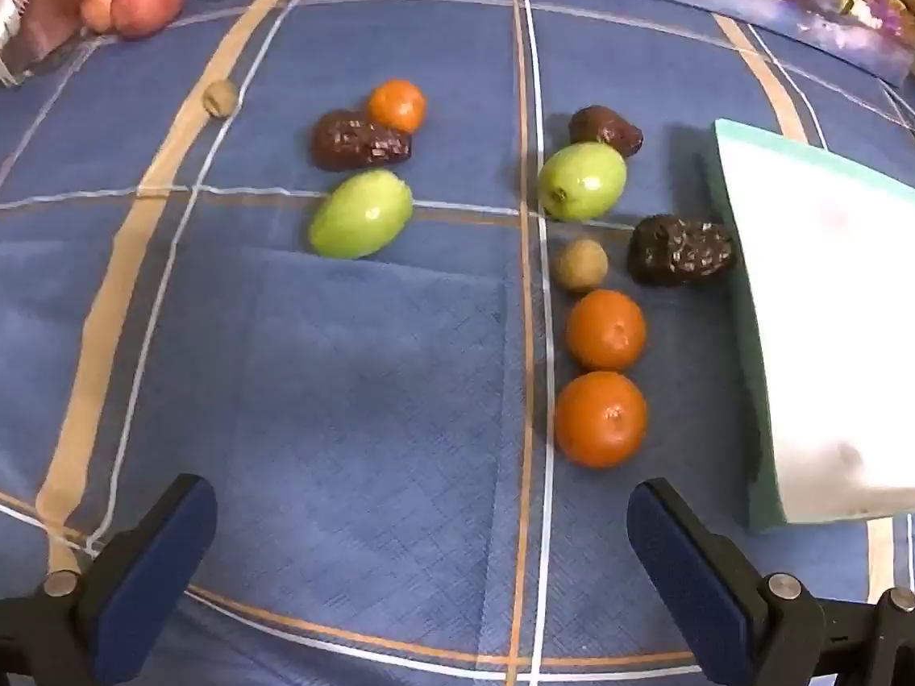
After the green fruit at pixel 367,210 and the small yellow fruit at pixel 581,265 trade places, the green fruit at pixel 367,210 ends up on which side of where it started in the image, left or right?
Right.
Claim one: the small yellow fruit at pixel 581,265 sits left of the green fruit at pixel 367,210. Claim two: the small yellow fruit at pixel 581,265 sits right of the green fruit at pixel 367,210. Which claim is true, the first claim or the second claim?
The second claim.
